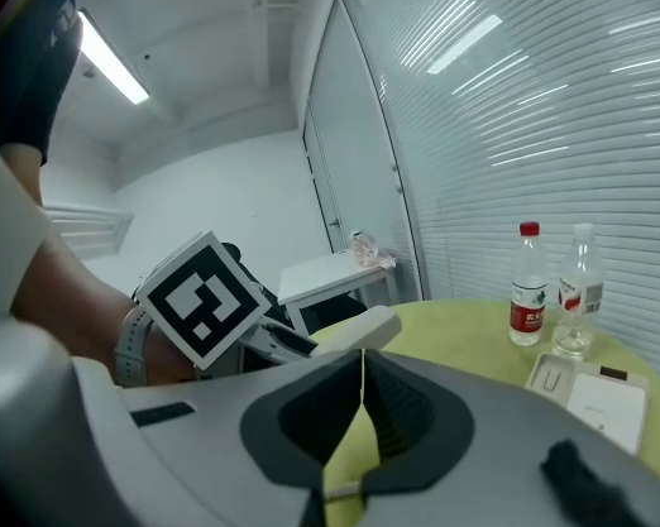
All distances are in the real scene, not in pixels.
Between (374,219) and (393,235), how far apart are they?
0.684 ft

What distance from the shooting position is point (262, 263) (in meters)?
2.620

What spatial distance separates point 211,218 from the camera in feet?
7.939

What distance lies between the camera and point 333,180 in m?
1.646

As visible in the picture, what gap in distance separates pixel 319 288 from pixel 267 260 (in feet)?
6.348

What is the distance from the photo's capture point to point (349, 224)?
1.558 meters

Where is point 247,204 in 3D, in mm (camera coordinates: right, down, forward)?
(-1135, -789, 2480)

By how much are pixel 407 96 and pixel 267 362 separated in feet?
2.755

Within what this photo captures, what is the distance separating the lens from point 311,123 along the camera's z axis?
176.7cm

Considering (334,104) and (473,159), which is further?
(334,104)

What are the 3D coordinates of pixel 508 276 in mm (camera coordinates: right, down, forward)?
(493, 41, 393)

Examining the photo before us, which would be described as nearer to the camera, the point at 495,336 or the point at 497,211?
the point at 495,336

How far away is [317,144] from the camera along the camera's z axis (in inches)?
70.52

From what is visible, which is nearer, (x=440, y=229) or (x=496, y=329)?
(x=496, y=329)

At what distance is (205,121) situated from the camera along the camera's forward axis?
2.211m

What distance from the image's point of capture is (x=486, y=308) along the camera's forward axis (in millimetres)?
372

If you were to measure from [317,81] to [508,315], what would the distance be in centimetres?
198.0
